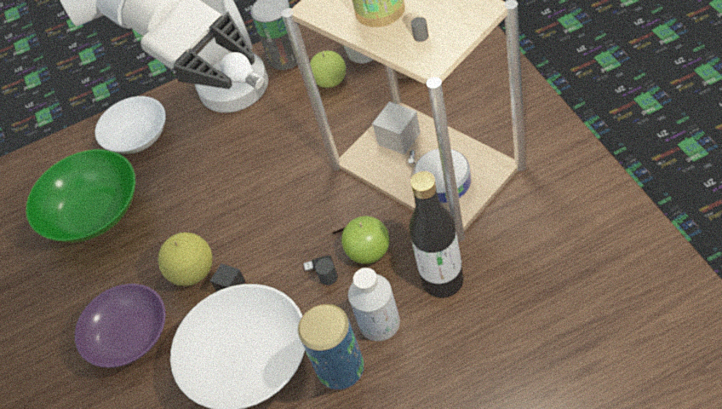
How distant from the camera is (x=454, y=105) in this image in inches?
58.91

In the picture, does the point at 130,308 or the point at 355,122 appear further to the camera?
the point at 355,122

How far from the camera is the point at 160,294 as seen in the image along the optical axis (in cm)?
137.4

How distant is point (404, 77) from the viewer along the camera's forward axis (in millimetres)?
1550

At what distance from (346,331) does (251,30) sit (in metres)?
1.744

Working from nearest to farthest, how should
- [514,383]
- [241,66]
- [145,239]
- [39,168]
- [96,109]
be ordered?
[241,66]
[514,383]
[145,239]
[39,168]
[96,109]

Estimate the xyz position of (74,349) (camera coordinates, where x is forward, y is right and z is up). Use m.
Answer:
(1.341, -0.422, -0.214)

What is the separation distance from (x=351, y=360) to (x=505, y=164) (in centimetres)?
40.9

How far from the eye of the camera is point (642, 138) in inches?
87.30

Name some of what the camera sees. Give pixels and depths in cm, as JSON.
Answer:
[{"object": "bottle", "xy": [374, 305], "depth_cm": 119.3}, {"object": "can", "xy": [331, 346], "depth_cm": 113.1}]

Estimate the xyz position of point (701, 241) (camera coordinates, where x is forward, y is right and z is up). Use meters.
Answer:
(2.019, 0.755, -0.082)

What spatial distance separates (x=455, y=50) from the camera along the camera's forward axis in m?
1.108

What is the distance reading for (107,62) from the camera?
9.009ft

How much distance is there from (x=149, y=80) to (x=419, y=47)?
1698mm

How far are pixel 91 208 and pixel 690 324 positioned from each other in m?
0.940

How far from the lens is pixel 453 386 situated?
1199 mm

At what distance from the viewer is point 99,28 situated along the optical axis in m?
2.852
